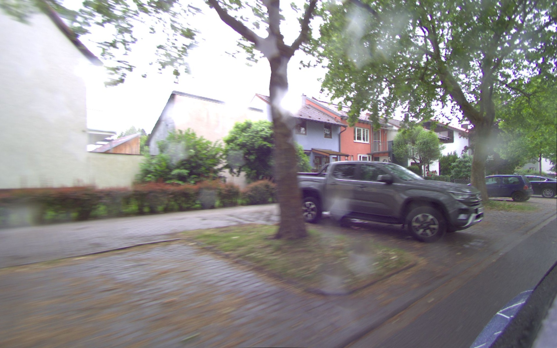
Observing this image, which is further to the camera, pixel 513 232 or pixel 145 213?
pixel 145 213

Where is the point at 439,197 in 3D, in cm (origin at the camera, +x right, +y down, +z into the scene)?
(348, 55, 607)

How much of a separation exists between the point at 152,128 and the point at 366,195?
1651 cm

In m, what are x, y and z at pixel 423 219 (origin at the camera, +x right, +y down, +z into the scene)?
(3.25, 1.02, 6.31)

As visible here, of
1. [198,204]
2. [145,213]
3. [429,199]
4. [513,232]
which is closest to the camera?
[429,199]

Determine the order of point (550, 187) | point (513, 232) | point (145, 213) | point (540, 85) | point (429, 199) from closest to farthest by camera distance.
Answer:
point (429, 199) < point (513, 232) < point (145, 213) < point (540, 85) < point (550, 187)

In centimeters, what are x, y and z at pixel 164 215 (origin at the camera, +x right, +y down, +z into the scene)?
(-360, 139, 939)

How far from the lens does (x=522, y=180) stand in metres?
15.4

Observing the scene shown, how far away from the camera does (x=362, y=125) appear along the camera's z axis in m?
29.4

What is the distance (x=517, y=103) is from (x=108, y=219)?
73.6 feet

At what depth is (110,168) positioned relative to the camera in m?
14.9

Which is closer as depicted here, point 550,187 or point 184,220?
point 184,220

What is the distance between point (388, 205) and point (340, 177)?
1.61 m

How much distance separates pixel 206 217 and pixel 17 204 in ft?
16.1

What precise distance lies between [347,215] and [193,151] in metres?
9.53

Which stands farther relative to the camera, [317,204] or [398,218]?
[317,204]

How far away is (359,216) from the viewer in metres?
7.36

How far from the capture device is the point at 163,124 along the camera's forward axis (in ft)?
61.2

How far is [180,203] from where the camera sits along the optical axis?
1080cm

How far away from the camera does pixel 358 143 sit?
28.9 meters

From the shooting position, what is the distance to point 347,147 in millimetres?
27874

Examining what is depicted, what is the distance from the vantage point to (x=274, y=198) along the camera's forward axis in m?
13.8

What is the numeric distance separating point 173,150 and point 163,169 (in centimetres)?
121
